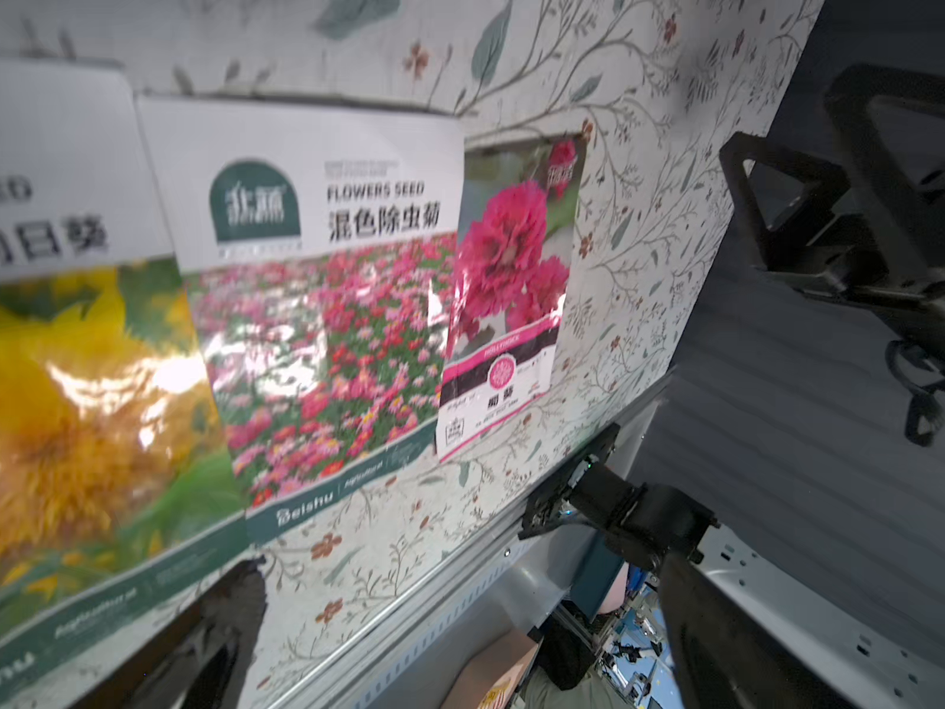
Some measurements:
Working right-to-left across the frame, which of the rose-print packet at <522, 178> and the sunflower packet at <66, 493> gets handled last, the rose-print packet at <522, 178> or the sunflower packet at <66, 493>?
the sunflower packet
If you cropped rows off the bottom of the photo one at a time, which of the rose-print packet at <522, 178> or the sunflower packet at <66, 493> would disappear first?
the sunflower packet
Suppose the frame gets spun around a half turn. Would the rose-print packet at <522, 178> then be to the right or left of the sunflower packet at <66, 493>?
left
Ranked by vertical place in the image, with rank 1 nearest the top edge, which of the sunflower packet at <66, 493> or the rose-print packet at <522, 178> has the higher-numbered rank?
the sunflower packet
